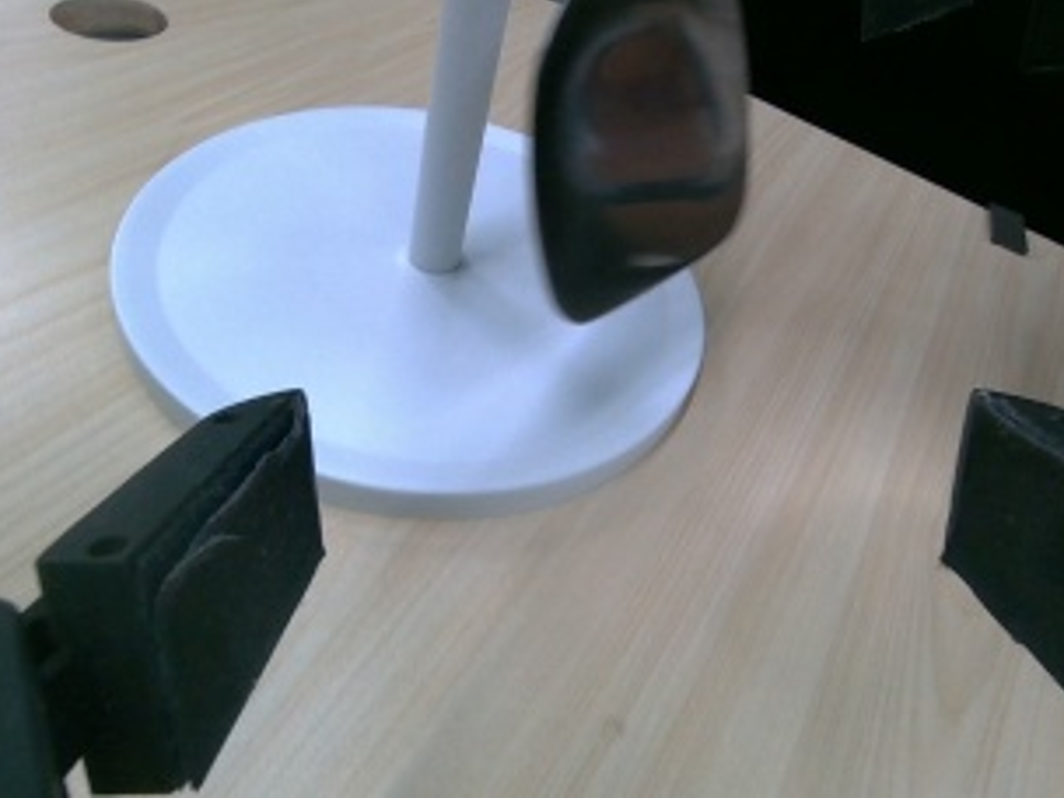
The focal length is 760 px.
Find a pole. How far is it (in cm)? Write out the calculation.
Pixel: (460, 113)
Opposite edges: (428, 108), (487, 118)
Span in the image = √((487 - 428)² + (118 - 108)²) = 60 px
Actual span ≈ 1.8 cm
Distance = focal length × actual span / span in the image = 760 × 1.8 / 60 = 22.8 cm
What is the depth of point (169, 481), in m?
0.071
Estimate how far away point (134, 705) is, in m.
0.063
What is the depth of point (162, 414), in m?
0.217
